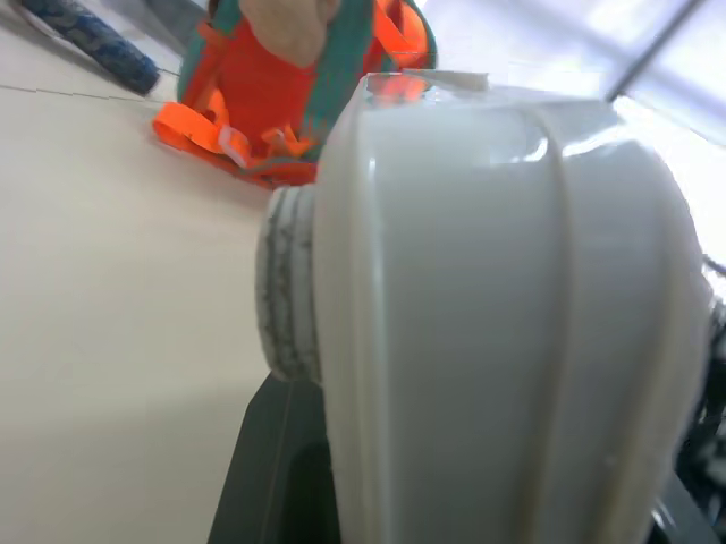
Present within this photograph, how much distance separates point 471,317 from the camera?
4.9 cm

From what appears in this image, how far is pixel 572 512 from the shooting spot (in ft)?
0.184

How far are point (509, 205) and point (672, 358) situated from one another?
1.02 inches

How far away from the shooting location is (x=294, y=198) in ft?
0.193

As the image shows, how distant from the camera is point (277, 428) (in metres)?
0.062

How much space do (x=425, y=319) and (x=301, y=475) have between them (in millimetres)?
27

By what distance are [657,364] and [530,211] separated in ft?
0.078

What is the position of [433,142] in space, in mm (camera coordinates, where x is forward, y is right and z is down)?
(55, 9, -16)

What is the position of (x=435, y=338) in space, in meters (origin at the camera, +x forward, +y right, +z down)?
(0.049, 0.008, 0.007)

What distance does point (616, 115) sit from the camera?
0.060 m

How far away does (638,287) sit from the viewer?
51 mm

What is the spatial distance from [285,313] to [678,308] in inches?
1.81

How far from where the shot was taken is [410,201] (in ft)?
0.166

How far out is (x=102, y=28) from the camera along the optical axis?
427mm

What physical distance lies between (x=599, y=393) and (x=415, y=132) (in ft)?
0.127

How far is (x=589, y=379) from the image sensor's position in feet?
0.170

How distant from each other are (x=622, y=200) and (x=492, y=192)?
0.61 inches

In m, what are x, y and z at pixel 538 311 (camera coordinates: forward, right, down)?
(0.050, 0.020, 0.004)
